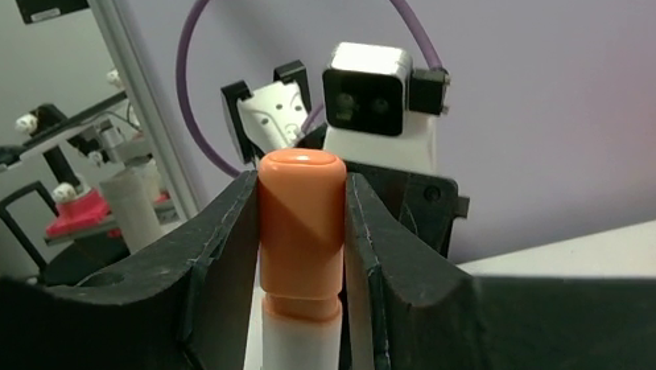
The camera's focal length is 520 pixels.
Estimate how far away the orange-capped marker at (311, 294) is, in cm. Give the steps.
True span ≈ 1.9 cm
Edge pixels: (267, 294), (337, 294)
Span in pixels = 337 - 267 = 70 px
Distance from the camera = focal length * true span / span in pixels = 520 * 1.9 / 70 = 14.1 cm
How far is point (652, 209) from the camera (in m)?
0.78
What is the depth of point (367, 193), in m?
0.12
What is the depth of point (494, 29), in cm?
72.6
